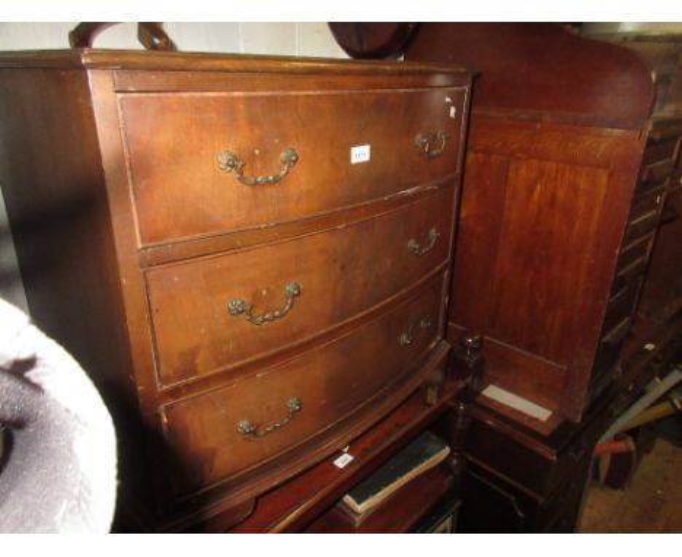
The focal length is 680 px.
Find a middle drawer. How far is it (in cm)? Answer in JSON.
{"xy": [289, 287], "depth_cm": 110.0}
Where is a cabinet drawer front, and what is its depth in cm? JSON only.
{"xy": [260, 143], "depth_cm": 99.4}
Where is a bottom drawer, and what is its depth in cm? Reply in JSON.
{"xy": [299, 397], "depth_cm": 119.9}
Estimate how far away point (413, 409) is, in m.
1.536
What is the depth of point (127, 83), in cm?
87.5
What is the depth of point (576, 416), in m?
1.665
